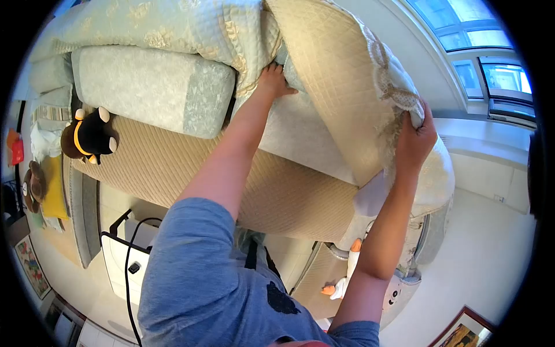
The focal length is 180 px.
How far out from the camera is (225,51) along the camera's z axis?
16.58 inches

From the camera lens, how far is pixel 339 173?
876 millimetres

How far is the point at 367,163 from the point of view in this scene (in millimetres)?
444

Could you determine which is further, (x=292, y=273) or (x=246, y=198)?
(x=292, y=273)

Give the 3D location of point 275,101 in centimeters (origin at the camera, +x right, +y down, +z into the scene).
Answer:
(1.3, -24.7, 57.1)

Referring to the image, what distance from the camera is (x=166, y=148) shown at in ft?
2.42

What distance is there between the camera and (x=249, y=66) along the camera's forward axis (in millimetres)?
467

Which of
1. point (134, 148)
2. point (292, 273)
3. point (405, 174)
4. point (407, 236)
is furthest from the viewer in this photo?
point (292, 273)

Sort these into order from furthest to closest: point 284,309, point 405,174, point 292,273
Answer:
point 292,273, point 284,309, point 405,174

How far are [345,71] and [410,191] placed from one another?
10.17 inches

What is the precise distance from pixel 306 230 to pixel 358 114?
0.81 m

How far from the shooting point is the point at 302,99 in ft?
1.83

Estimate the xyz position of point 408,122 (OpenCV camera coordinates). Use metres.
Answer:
(0.210, -0.078, 0.202)

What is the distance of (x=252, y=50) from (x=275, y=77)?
112mm

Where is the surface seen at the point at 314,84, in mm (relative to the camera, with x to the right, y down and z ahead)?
(102, -213, 373)

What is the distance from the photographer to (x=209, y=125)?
0.63 metres

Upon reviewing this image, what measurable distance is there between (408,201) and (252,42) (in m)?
0.54

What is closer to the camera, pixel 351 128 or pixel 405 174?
pixel 405 174

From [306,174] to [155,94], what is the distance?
80.1 cm

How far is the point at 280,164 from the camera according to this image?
0.90 m

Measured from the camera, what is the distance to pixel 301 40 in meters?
0.33

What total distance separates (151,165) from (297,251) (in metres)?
1.47

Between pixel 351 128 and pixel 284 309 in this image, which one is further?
pixel 351 128
